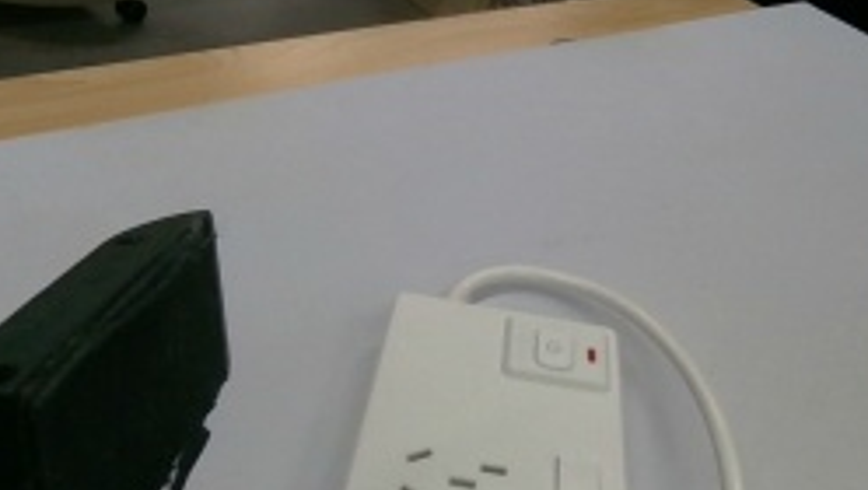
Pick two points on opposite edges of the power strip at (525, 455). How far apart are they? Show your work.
Real size ≈ 8.4 cm
Endpoints: (355, 455), (621, 455)
Size in the image = 621 - 355 = 266 px
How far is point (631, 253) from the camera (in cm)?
36.5
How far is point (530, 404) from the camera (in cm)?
25.5
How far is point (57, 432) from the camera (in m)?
0.061
